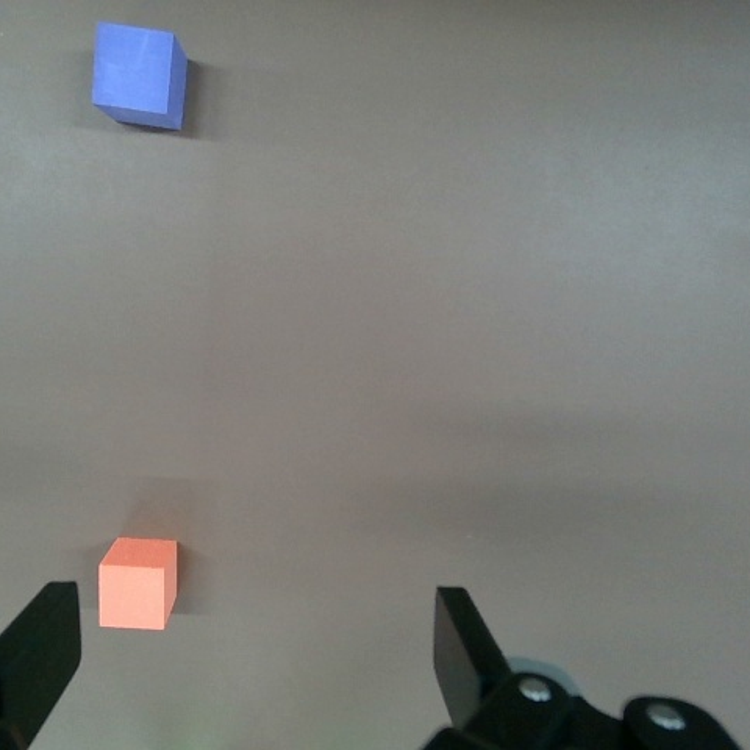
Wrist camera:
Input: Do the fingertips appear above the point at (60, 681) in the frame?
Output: Yes.
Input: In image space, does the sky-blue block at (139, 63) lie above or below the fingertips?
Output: Above.
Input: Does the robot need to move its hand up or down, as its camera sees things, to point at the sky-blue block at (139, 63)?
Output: Up.
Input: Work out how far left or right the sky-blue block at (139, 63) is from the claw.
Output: 11.2 cm to the left.
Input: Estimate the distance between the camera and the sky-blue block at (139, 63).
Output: 46.7 cm.
